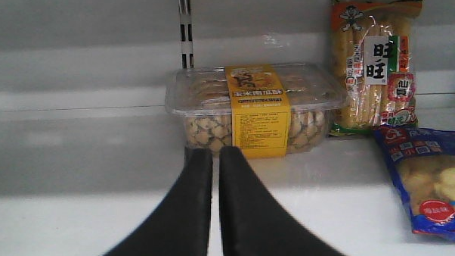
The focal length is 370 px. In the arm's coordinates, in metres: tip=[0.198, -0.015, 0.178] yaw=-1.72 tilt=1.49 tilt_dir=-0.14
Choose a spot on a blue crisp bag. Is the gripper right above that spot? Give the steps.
Blue crisp bag: pixel (419, 154)
Where the gripper would land: below the picture
Offset right in the picture ≈ 0.236 m
Offset up in the picture ≈ 0.266 m
Picture right, in the arm's axes = (cos(yaw), sin(yaw)) = (cos(-1.72), sin(-1.72)) = (-0.149, -0.989)
Picture up, in the arm's axes = (-sin(yaw), cos(yaw)) = (0.989, -0.149)
Move = offset right × picture right + offset up × picture up = 0.236 × (-0.149, -0.989) + 0.266 × (0.989, -0.149) = (0.228, -0.273) m
Target = tip + move = (0.198, -0.015) + (0.228, -0.273) = (0.426, -0.288) m
Length of the move = √(0.228² + (-0.273)²) = 0.356 m
Lined up (within 0.02 m)? 0.356 ≥ 0.02, so no
